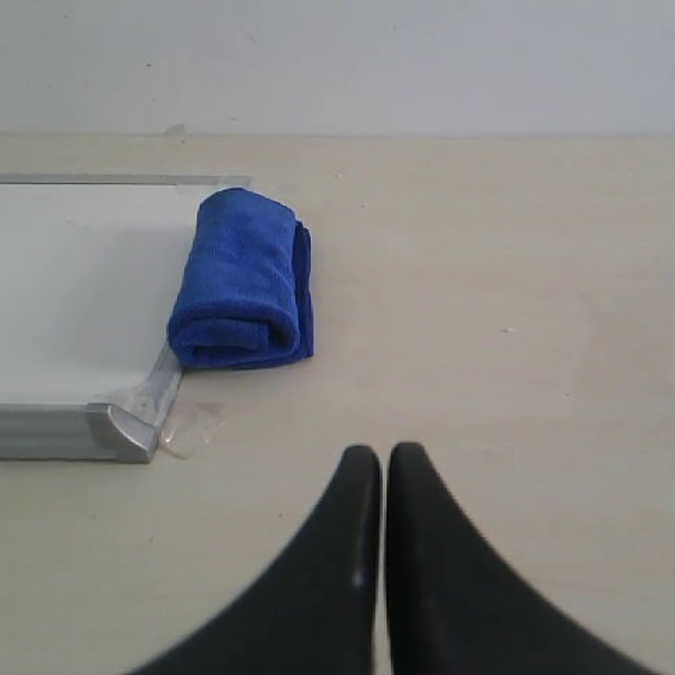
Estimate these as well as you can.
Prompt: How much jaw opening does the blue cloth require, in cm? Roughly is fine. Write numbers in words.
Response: eight centimetres

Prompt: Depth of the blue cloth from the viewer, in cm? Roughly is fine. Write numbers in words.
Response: thirty-seven centimetres

